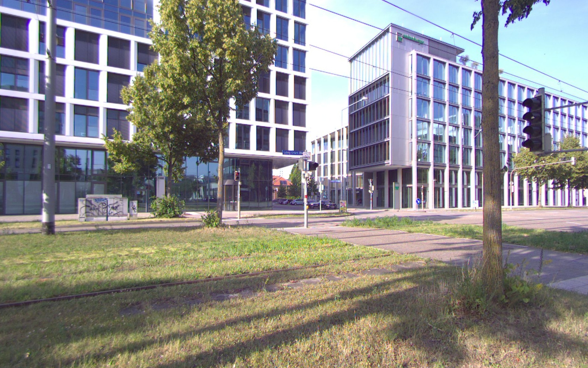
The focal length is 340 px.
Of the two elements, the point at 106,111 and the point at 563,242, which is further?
the point at 106,111

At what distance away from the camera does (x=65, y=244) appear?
9.08 meters

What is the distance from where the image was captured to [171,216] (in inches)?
824

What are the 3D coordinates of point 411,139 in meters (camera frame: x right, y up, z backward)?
(19.01, 6.96, -54.95)

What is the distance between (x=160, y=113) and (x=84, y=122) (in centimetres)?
2332

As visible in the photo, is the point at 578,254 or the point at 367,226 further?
the point at 367,226

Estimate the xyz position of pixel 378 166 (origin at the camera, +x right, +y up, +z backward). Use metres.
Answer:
(15.44, 3.13, -61.76)

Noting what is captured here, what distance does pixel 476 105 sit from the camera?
4.54m

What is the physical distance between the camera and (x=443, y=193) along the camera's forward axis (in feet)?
194

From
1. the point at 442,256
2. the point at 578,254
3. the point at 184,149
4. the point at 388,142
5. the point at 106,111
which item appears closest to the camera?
the point at 442,256

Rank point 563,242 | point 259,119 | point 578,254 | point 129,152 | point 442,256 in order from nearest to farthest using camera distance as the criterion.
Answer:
point 442,256, point 578,254, point 563,242, point 129,152, point 259,119

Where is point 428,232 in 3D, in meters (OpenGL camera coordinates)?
(4.70, -1.63, -11.92)

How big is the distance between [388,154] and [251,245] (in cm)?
4808

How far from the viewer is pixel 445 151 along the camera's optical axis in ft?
195

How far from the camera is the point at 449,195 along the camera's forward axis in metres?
62.7

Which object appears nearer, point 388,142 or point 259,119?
point 259,119

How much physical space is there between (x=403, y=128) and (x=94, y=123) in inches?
1722

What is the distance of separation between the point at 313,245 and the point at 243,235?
292 centimetres

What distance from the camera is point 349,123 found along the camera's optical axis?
67210mm

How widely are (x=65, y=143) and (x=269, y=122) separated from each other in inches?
850

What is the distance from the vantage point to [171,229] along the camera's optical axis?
12324mm

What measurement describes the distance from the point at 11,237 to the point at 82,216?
36.8ft

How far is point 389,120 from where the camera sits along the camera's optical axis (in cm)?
5367
